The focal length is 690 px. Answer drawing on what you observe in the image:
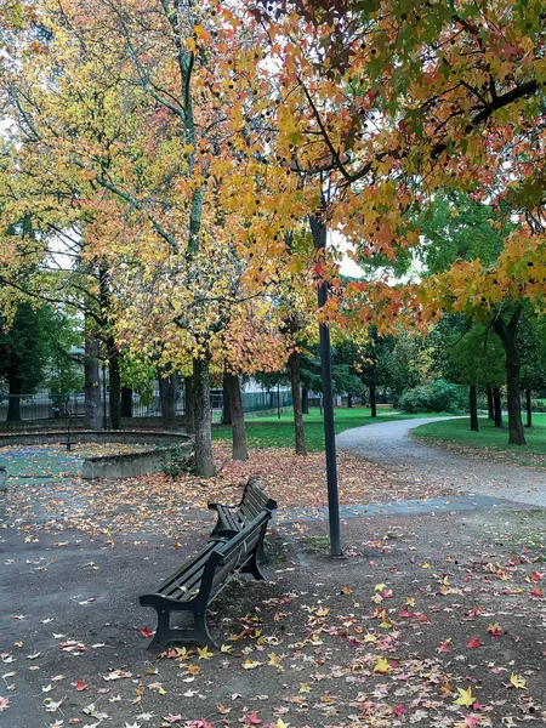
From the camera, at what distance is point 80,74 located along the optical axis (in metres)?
15.0

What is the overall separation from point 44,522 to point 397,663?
21.6ft

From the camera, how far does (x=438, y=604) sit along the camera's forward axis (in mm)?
5566

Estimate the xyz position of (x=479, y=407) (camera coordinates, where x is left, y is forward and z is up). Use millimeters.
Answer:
(-18957, 63438, -3947)

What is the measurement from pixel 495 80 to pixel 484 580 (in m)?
4.21

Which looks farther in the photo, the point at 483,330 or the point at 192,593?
the point at 483,330

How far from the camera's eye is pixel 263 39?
5055mm

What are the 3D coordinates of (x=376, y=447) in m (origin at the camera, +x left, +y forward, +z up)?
(-3.37, 22.47, -2.70)

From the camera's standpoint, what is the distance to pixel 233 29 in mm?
5164

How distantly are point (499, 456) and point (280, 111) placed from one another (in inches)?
635

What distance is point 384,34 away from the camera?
371cm

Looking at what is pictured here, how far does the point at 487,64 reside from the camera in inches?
186

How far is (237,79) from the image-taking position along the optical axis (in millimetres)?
5406

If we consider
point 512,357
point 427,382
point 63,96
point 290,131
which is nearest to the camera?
point 290,131

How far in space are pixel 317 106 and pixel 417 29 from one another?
2.54m

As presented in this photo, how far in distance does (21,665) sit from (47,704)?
0.70 m

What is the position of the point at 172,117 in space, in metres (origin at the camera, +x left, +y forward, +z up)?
(2.22, 15.34, 5.47)

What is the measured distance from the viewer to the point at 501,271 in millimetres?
5129

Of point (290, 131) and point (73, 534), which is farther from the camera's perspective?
point (73, 534)

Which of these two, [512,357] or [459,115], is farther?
[512,357]

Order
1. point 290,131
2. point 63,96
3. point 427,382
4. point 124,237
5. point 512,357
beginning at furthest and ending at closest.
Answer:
point 427,382 → point 512,357 → point 63,96 → point 124,237 → point 290,131

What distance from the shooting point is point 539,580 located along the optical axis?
6.20 meters

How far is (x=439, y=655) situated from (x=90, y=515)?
675 centimetres
